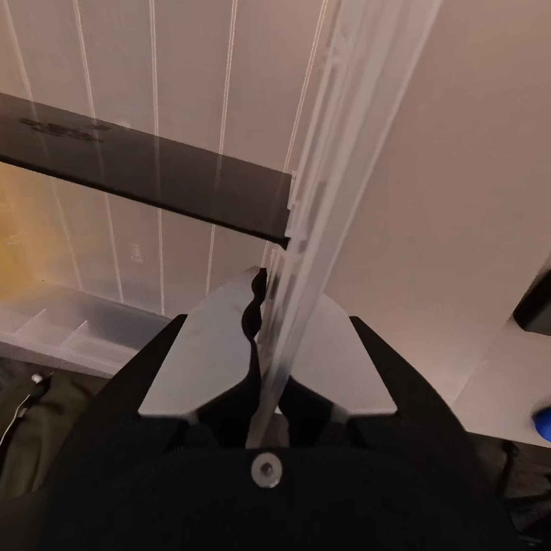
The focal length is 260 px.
farther from camera (pixel <33, 238> vs pixel <27, 176>): Pixel <33, 238>.
closer: pixel <379, 210> or pixel <429, 143>: Pixel <429, 143>.
range to pixel <79, 33>: 16.2cm.
pixel <99, 66> distance from viewpoint: 17.0cm.
pixel <113, 314> z-depth: 21.2cm.
measured distance pixel <99, 66> to pixel <33, 238>: 12.4cm.
